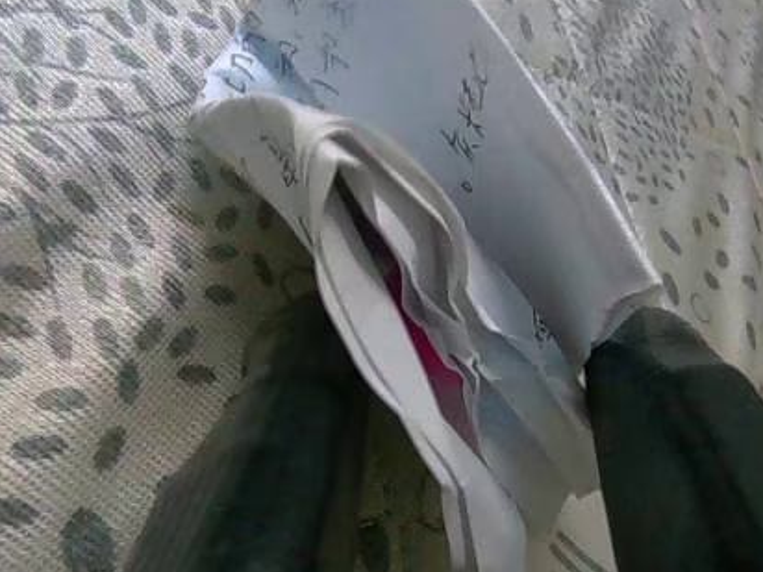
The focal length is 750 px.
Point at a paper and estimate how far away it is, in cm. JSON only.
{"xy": [365, 97], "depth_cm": 10.2}
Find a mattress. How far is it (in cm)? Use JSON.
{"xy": [49, 276], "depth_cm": 8.9}
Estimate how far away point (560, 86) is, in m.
0.191
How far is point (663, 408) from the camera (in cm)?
7.6
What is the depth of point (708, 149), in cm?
24.3
